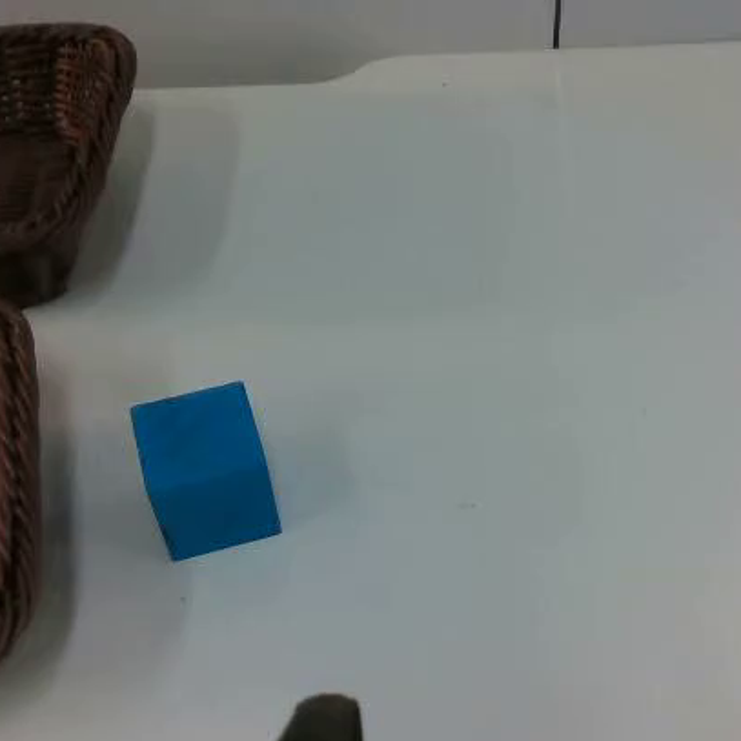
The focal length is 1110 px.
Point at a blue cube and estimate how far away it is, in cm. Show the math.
Location: (201, 454)
Endpoints: (185, 395), (223, 547)
Apparent size = √((223 − 185)² + (547 − 395)²) = 157 px
Real size ≈ 6.6 cm
Depth = focal length × real size ÷ apparent size = 1110 × 6.6 ÷ 157 = 46.7 cm
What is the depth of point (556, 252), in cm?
59.6
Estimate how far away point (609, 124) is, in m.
0.669
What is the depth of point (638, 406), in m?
0.521
